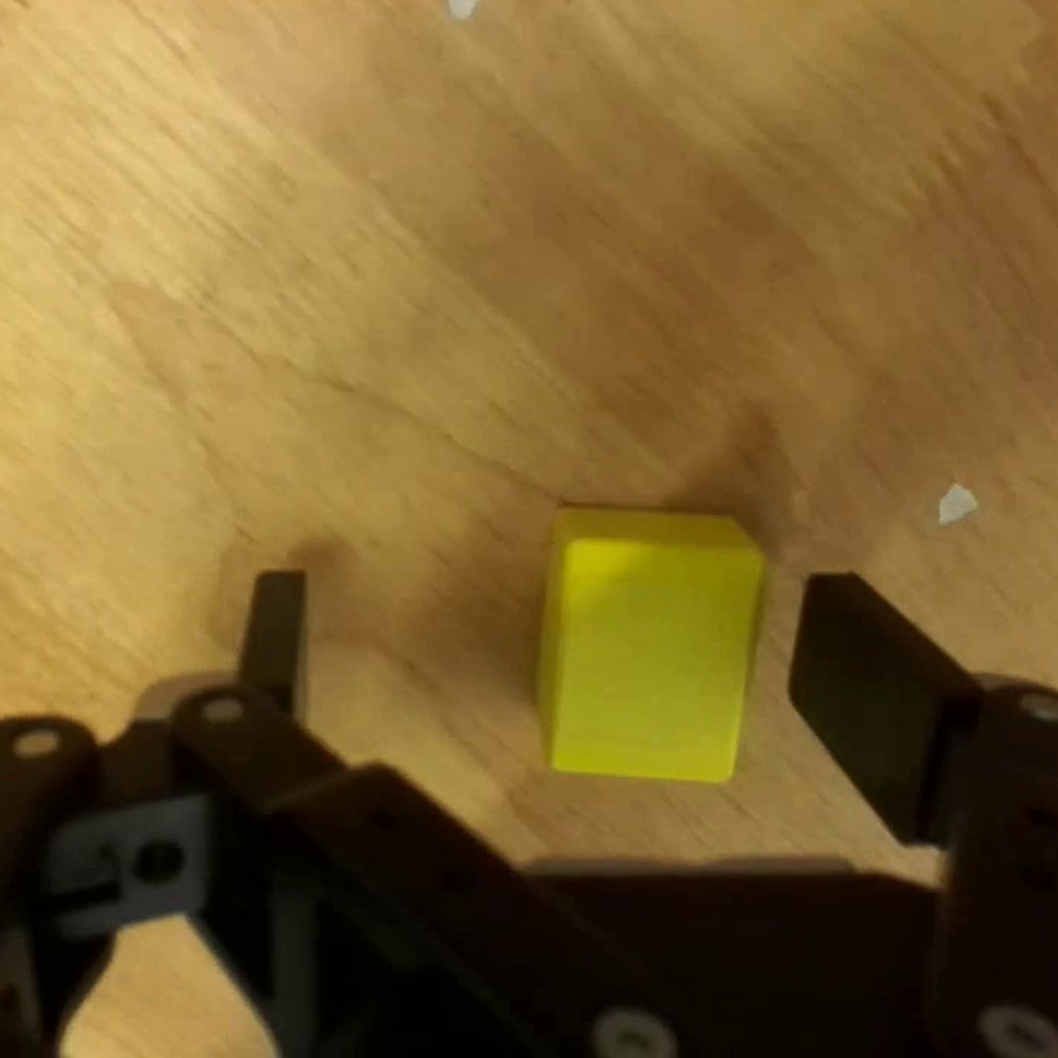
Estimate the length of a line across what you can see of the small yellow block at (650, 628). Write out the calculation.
Actual size ≈ 4.1 cm
Endpoints: (635, 778), (662, 512)
Size in the image = √((662 - 635)² + (778 - 512)²) = 267 px
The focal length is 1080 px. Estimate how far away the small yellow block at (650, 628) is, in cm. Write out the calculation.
Distance from the camera = focal length × actual size / size in the image = 1080 × 4.1 / 267 = 16.6 cm
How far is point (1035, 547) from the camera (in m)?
0.170
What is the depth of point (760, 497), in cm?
17.2
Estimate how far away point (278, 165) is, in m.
0.163
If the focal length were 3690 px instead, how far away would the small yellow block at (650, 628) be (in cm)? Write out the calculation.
Distance from the camera = focal length × actual size / size in the image = 3690 × 4.1 / 267 = 56.7 cm
